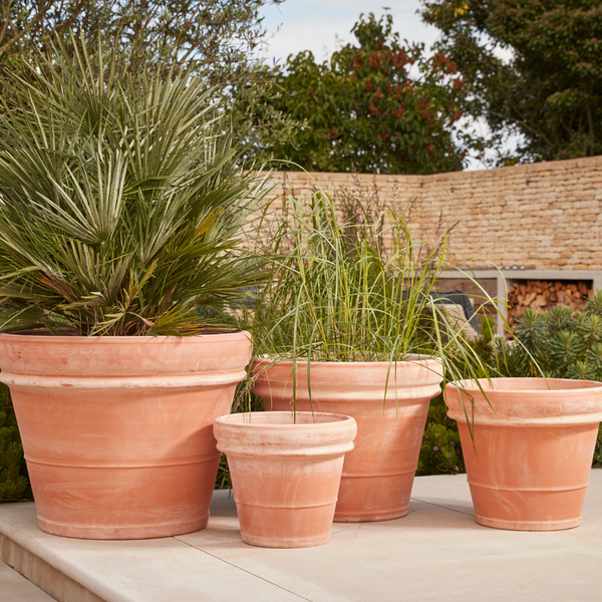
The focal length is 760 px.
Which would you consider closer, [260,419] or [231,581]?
[231,581]

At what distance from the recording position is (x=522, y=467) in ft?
7.75

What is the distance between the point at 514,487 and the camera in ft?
7.80

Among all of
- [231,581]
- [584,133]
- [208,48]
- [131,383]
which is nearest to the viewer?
[231,581]

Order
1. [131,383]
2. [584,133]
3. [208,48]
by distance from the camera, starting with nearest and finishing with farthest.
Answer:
[131,383] → [208,48] → [584,133]

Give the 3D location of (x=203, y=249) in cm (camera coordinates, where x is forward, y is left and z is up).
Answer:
(225, 29, 15)

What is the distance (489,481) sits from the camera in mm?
2416

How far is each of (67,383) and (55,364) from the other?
66 millimetres

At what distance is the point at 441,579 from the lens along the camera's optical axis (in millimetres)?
1892

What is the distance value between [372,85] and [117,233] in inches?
546

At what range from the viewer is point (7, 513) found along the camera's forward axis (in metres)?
2.60

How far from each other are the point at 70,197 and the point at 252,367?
85cm

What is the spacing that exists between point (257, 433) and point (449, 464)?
1503 millimetres

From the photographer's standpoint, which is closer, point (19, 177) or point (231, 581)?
point (231, 581)

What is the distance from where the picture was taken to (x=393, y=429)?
8.23 feet

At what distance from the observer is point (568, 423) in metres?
2.33

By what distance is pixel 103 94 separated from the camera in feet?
7.99

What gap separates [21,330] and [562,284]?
37.1 ft

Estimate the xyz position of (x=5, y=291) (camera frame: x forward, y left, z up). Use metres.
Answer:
(2.26, 0.88, 0.03)

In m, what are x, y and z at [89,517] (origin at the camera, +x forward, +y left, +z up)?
(2.28, 0.63, -0.65)

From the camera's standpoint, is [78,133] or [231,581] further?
[78,133]

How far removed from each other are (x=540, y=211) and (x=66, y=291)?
40.2 feet

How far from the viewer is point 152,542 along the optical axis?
225cm
